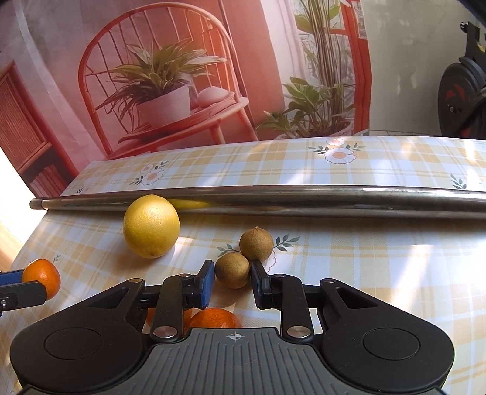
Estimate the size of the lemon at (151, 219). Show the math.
True size ≈ 5.9 cm
Edges: (151, 194), (151, 258)
Apparent size = 258 - 194 = 64 px
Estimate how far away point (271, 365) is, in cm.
4.6
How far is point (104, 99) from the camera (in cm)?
46.0
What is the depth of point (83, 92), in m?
0.425
